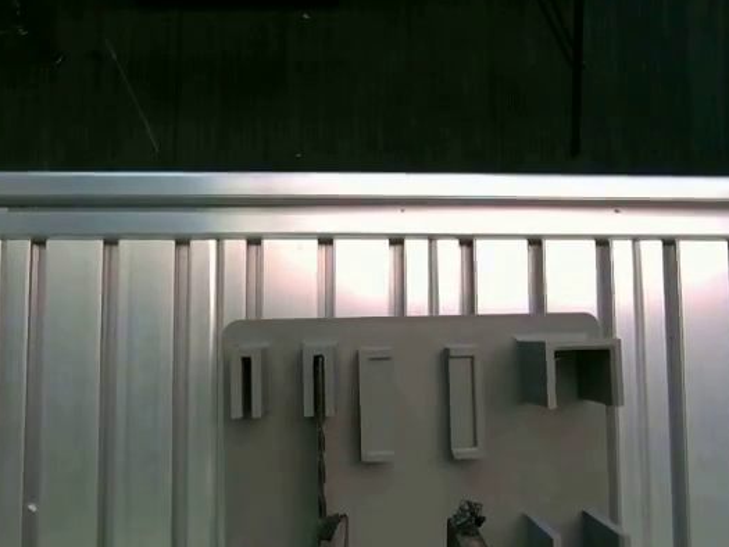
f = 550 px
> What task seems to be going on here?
Placing or picking parts at a fixture
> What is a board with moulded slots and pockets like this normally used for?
It is normally used to hold parts or tools in set places.
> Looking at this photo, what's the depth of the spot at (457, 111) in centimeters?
115.6
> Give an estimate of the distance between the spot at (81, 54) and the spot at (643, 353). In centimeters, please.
120.2
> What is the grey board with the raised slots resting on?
It is resting on a ribbed silver metal surface.
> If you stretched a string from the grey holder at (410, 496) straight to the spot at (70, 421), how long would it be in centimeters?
18.8
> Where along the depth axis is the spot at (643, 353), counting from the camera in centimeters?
31.2
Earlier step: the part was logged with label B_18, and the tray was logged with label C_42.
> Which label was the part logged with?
B_18
